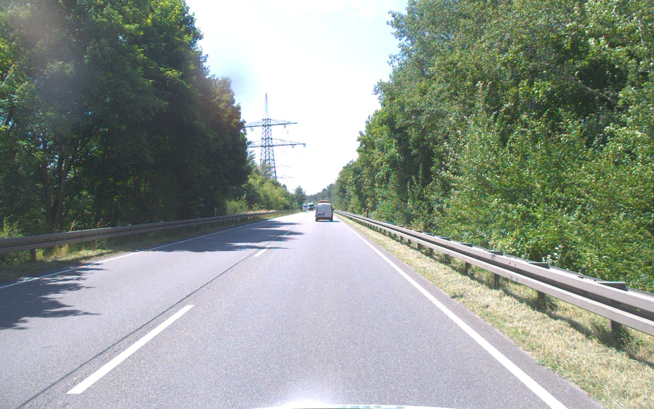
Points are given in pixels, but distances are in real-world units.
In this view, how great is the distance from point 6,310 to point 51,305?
606 millimetres

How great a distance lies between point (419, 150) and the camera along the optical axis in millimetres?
29816

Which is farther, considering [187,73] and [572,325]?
[187,73]

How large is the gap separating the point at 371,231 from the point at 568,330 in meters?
24.1

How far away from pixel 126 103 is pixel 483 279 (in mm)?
18648

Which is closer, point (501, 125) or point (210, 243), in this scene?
point (501, 125)

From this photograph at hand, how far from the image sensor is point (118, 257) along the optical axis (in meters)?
15.9

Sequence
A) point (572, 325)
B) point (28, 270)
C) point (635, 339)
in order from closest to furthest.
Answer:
point (635, 339) < point (572, 325) < point (28, 270)

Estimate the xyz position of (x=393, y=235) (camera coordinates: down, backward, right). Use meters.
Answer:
(1.40, -23.76, 2.66)

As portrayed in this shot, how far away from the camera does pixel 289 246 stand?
66.0 ft

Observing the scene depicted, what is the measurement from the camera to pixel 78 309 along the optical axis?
8.02 meters

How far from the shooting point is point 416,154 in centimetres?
2976

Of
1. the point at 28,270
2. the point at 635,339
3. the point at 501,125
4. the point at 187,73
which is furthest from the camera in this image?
the point at 187,73

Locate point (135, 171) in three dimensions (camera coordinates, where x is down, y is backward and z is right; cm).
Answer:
(-163, -3202, -1147)

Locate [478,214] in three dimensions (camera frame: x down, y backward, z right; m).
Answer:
(0.40, -16.91, 4.49)

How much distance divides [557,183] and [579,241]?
4175 millimetres

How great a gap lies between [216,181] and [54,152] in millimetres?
17370

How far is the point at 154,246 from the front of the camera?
2015 cm

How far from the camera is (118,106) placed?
25292 millimetres

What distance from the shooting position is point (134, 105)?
21.6 m

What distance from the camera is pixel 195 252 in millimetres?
17561

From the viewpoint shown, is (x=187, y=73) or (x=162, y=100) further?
(x=187, y=73)

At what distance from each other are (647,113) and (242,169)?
38629 millimetres
